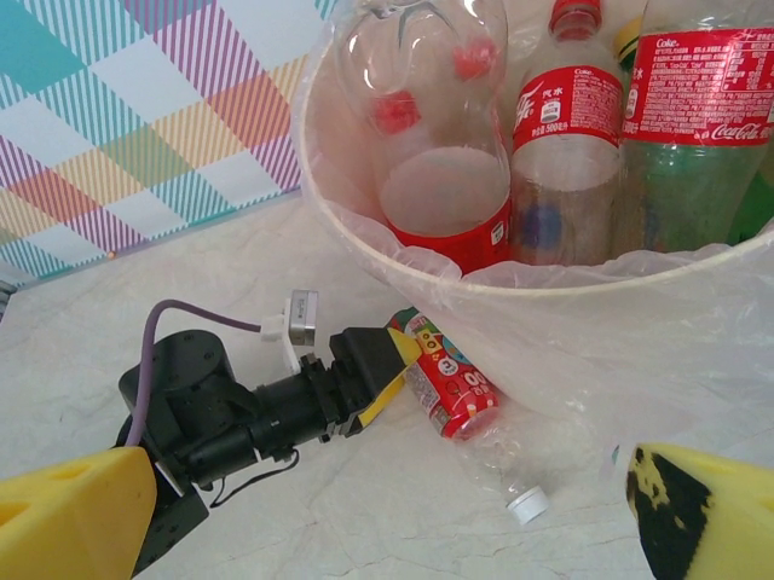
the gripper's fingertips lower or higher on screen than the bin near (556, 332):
lower
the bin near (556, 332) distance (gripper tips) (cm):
10.5
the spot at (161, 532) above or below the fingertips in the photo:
below
